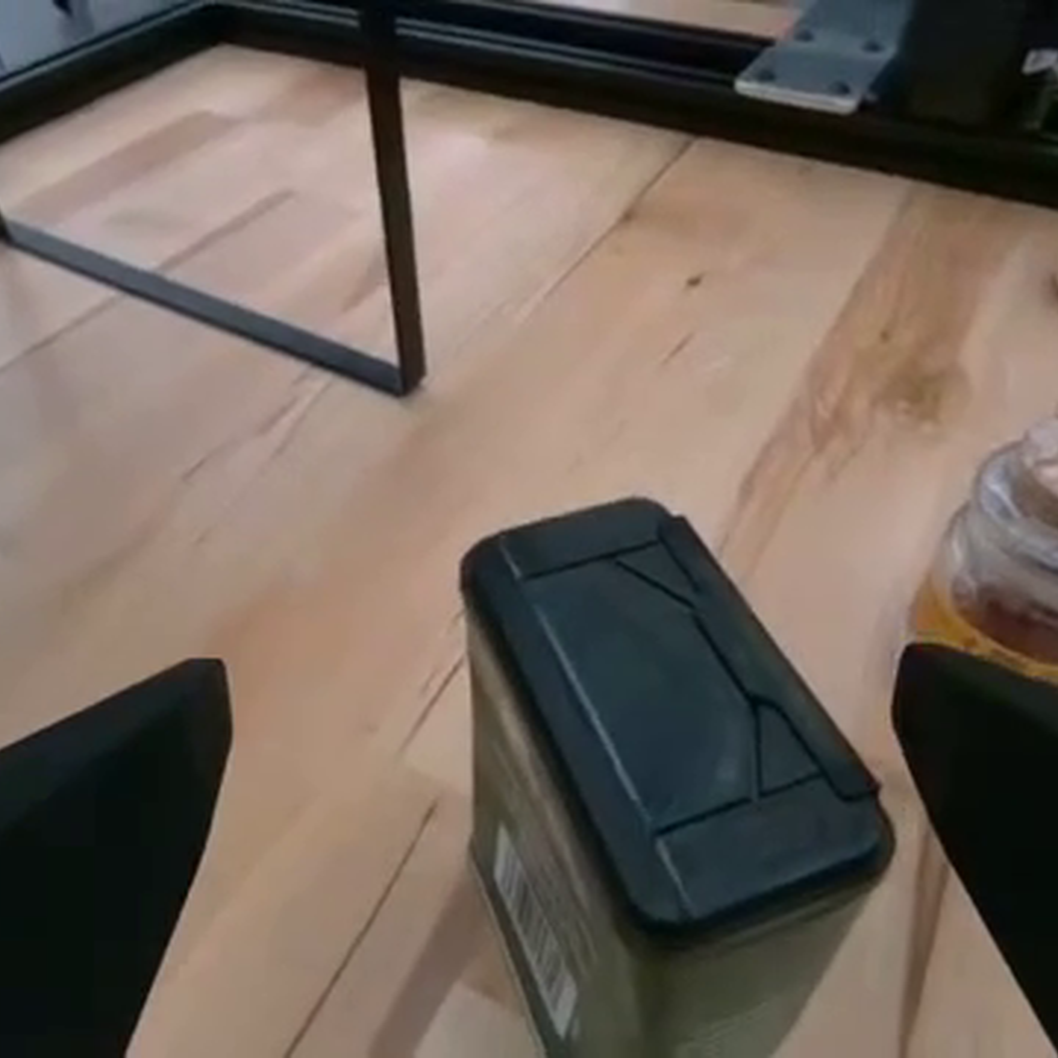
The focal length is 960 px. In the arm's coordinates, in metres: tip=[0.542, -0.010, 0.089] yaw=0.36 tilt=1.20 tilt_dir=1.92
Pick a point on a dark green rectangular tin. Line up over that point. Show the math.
Dark green rectangular tin: pixel (671, 771)
Where the gripper would land: (566, 704)
Offset right in the image ≈ 0.010 m
Offset up in the image ≈ -0.010 m
Image right, in the arm's axes = (cos(yaw), sin(yaw)) = (cos(0.36), sin(0.36)) = (0.936, 0.352)
Image up, in the arm's axes = (-sin(yaw), cos(yaw)) = (-0.352, 0.936)
Move = offset right × image right + offset up × image up = 0.010 × (0.936, 0.352) + (-0.010) × (-0.352, 0.936) = (0.013, -0.006) m
New position = tip + move = (0.542, -0.010) + (0.013, -0.006) = (0.555, -0.016) m
Distance to move = √(0.013² + (-0.006)²) = 0.014 m
Lined up before the move (within 0.02 m)? 0.014 < 0.02, so yes
